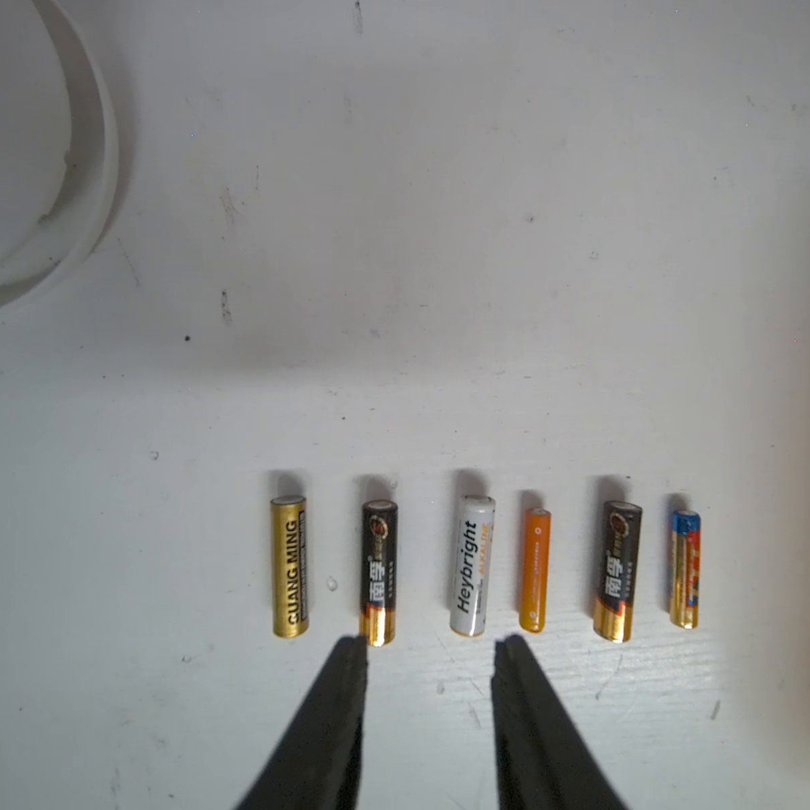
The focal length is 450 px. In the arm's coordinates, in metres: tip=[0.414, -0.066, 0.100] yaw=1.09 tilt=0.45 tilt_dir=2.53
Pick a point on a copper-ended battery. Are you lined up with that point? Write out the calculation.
Copper-ended battery: at (622, 516)
Spot straight below the gripper: (421, 526)
Offset right in the image ≈ 0.075 m
Offset up in the image ≈ 0.007 m
Image right, in the arm's axes = (cos(yaw), sin(yaw)) = (cos(1.09), sin(1.09)) = (0.462, 0.887)
Image up, in the arm's axes = (-sin(yaw), cos(yaw)) = (-0.887, 0.462)
Move = offset right · image right + offset up · image up = 0.075 · (0.462, 0.887) + 0.007 · (-0.887, 0.462) = (0.028, 0.070) m
New position = tip + move = (0.414, -0.066) + (0.028, 0.070) = (0.442, 0.004) m
Length of the move = √(0.028² + 0.070²) = 0.075 m
Lined up (within 0.02 m)? 0.075 ≥ 0.02, so no
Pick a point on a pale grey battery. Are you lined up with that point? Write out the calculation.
Pale grey battery: at (473, 532)
Spot straight below the gripper: (421, 526)
Offset right in the image ≈ 0.018 m
Offset up in the image ≈ 0.002 m
Image right, in the arm's axes = (cos(yaw), sin(yaw)) = (cos(1.09), sin(1.09)) = (0.462, 0.887)
Image up, in the arm's axes = (-sin(yaw), cos(yaw)) = (-0.887, 0.462)
Move = offset right · image right + offset up · image up = 0.018 · (0.462, 0.887) + 0.002 · (-0.887, 0.462) = (0.007, 0.017) m
New position = tip + move = (0.414, -0.066) + (0.007, 0.017) = (0.421, -0.049) m
Length of the move = √(0.007² + 0.017²) = 0.018 m
Lined up (within 0.02 m)? 0.018 < 0.02, so yes
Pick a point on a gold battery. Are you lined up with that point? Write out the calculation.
Gold battery: at (285, 507)
Spot straight below the gripper: (421, 526)
Offset right in the image ≈ -0.052 m
Offset up in the image ≈ 0.010 m
Image right, in the arm's axes = (cos(yaw), sin(yaw)) = (cos(1.09), sin(1.09)) = (0.462, 0.887)
Image up, in the arm's axes = (-sin(yaw), cos(yaw)) = (-0.887, 0.462)
Move = offset right · image right + offset up · image up = -0.052 · (0.462, 0.887) + 0.010 · (-0.887, 0.462) = (-0.033, -0.042) m
New position = tip + move = (0.414, -0.066) + (-0.033, -0.042) = (0.381, -0.108) m
Length of the move = √((-0.033)² + (-0.042)²) = 0.053 m
Lined up (within 0.02 m)? 0.053 ≥ 0.02, so no
